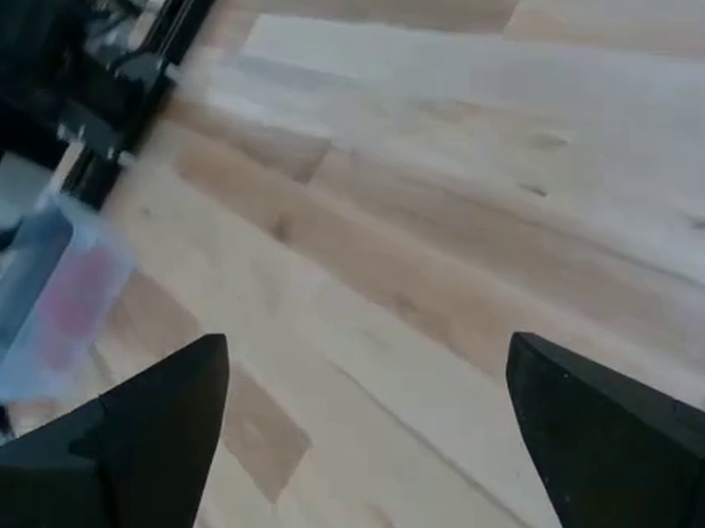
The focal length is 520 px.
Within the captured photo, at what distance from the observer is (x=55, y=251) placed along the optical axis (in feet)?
1.773

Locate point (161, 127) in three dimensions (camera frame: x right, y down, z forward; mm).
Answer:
(-206, -147, 548)

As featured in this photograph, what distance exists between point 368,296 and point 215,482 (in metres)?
0.163

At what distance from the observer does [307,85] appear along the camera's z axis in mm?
418

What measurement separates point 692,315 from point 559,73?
0.145 metres

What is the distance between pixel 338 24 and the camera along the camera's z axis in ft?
1.375

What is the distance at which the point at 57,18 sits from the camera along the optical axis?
0.466m

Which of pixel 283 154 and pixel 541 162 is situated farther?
pixel 283 154

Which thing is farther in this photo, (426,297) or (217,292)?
(217,292)

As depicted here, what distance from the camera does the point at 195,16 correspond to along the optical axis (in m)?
0.566

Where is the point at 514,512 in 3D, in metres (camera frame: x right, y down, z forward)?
(0.071, 0.109, 0.232)

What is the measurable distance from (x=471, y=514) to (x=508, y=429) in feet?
0.140

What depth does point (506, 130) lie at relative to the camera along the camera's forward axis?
297mm

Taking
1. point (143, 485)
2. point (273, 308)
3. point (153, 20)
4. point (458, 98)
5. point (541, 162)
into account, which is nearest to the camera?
point (143, 485)

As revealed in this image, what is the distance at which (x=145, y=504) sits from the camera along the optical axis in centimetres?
6.8

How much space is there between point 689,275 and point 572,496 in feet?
0.575

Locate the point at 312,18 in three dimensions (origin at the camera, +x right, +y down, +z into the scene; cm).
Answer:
(-3.5, -21.0, 44.4)

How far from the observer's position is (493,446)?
0.246 metres

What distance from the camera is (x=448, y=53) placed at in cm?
34.0

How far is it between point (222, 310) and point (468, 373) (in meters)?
0.202

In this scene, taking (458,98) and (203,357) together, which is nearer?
(203,357)

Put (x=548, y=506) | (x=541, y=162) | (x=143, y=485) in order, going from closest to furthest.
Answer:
(x=143, y=485) < (x=548, y=506) < (x=541, y=162)

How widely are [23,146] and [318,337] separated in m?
0.817
